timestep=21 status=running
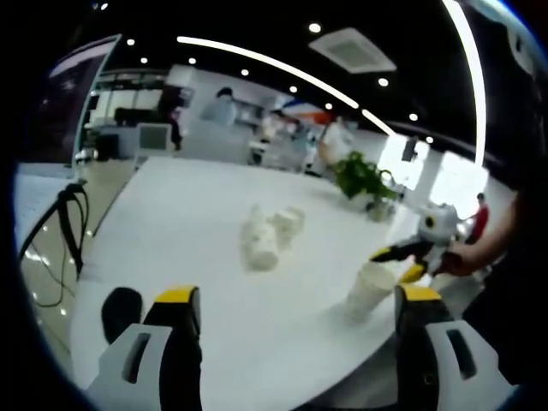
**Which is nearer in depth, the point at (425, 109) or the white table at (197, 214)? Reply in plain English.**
Closer: the white table at (197, 214)

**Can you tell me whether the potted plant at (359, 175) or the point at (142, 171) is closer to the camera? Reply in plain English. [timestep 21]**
It looks like the point at (142, 171) is nearer.

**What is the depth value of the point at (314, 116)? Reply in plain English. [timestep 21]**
221.6 in from the camera.

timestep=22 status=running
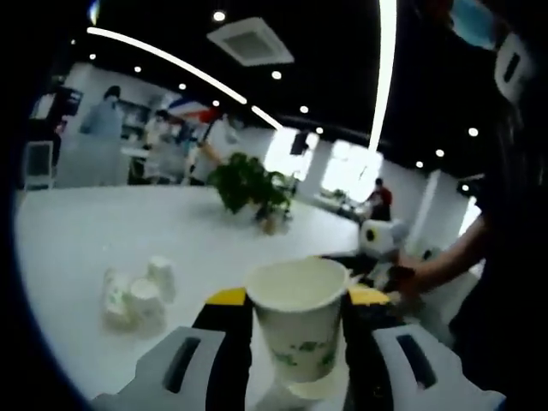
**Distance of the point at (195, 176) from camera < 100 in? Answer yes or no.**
yes

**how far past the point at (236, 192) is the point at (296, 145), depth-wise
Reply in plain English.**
Something like 62.7 in.

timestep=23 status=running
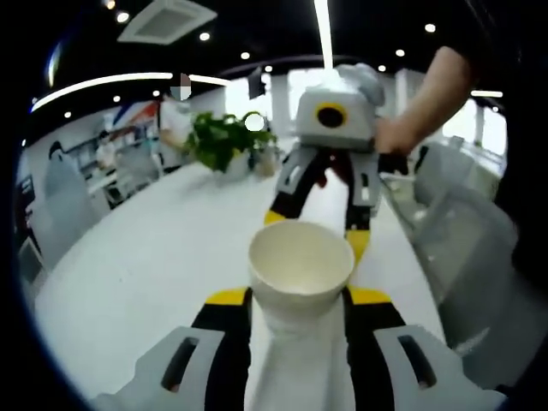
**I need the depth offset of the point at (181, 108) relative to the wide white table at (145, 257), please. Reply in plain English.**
The point at (181, 108) is 30.3 in farther back.

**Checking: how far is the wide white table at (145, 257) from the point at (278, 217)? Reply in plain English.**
Around 15.1 in.

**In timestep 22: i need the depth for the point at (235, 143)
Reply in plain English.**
Maybe 59.3 in.

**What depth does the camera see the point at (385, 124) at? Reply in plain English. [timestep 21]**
Estimated at 196.9 in.

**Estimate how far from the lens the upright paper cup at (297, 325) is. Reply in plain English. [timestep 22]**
3.0 in from the camera.

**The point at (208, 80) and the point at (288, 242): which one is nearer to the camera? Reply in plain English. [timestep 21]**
The point at (288, 242), it seems.

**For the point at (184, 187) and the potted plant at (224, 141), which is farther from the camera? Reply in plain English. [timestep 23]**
The point at (184, 187) is further.

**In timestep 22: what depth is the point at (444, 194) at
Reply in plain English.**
133.3 in or so.

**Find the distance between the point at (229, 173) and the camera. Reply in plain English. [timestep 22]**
It's roughly 28.1 in from the lens.

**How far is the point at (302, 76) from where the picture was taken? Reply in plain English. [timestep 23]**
I'd estimate 157.9 in.

